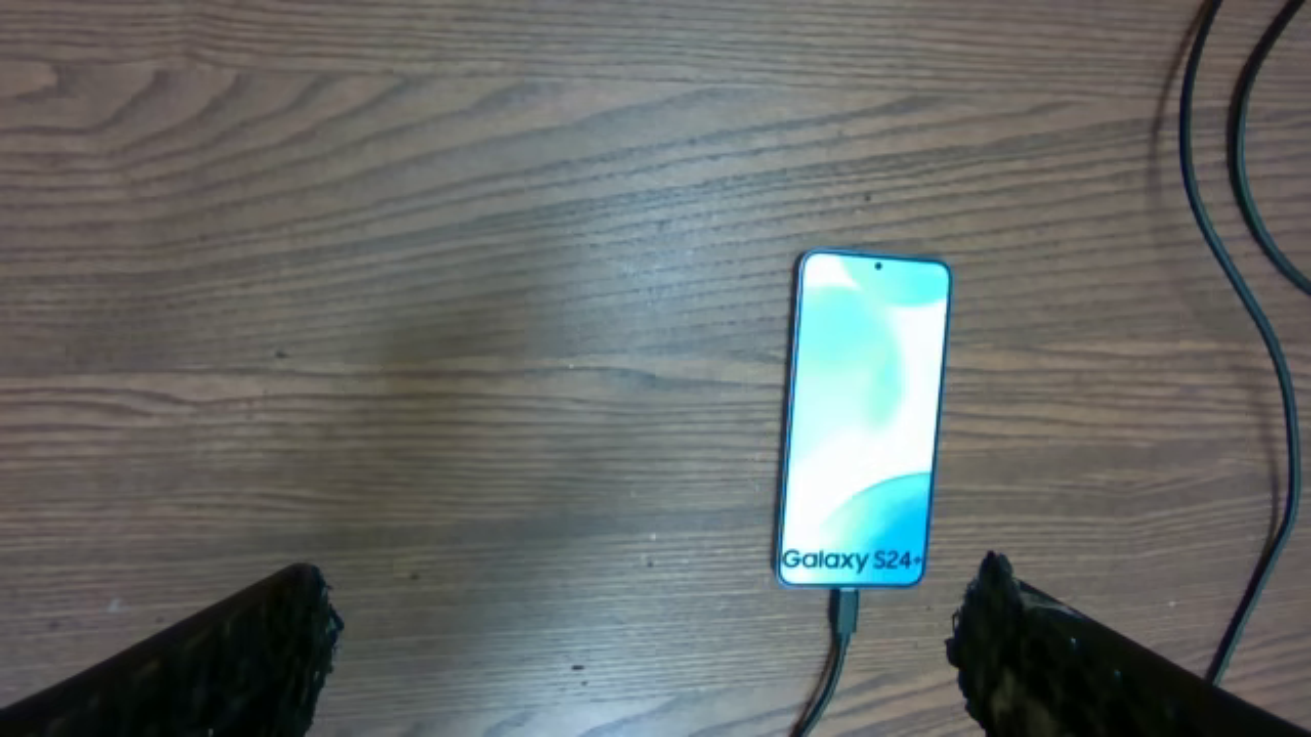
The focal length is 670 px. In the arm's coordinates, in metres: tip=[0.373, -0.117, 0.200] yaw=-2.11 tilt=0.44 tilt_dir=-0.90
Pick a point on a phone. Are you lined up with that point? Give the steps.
Phone: pixel (871, 316)
Spot straight below the gripper: (579, 422)
Offset right in the picture ≈ 0.133 m
Offset up in the picture ≈ 0.050 m
Picture right, in the arm's axes = (cos(yaw), sin(yaw)) = (cos(-2.11), sin(-2.11)) = (-0.513, -0.858)
Picture up, in the arm's axes = (-sin(yaw), cos(yaw)) = (0.858, -0.513)
Move = offset right × picture right + offset up × picture up = 0.133 × (-0.513, -0.858) + 0.050 × (0.858, -0.513) = (-0.025, -0.140) m
New position = tip + move = (0.373, -0.117) + (-0.025, -0.140) = (0.348, -0.257) m
Distance to move = √((-0.025)² + (-0.140)²) = 0.142 m
Lined up (within 0.02 m)? 0.142 ≥ 0.02, so no
